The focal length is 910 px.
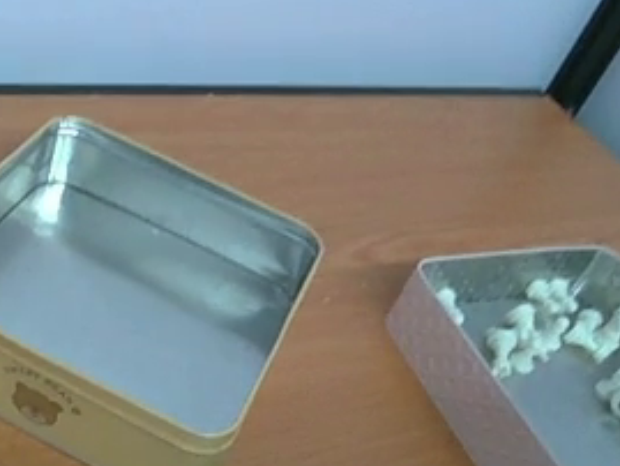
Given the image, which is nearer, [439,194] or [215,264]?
[215,264]

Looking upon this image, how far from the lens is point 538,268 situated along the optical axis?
2.086 feet

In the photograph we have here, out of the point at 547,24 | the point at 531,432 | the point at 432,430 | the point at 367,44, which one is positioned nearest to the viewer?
the point at 531,432

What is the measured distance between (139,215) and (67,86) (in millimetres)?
178

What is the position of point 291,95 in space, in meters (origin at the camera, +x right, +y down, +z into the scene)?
(-0.017, -0.116, 0.774)

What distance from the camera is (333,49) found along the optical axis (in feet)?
2.656

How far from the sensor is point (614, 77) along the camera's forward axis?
3.177ft

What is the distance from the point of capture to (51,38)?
65.8 cm

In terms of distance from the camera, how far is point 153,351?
49.3 cm

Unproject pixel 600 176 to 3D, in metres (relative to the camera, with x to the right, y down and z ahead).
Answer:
(0.251, -0.049, 0.841)

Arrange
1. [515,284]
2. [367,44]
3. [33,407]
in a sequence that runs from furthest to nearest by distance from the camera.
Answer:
1. [367,44]
2. [515,284]
3. [33,407]

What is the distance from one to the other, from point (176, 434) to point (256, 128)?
35.8 cm

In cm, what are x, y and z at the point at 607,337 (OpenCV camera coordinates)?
(19.3, 6.9, 63.1)

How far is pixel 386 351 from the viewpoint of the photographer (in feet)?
1.859

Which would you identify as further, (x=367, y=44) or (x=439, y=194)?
(x=367, y=44)

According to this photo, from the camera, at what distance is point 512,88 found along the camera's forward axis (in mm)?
940

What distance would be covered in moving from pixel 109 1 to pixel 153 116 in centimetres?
9.2

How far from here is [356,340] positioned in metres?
0.564

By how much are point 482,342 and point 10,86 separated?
1.253ft

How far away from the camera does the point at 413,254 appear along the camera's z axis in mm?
654

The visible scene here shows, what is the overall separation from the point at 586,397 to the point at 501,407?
0.122 metres

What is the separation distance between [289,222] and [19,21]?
266 mm
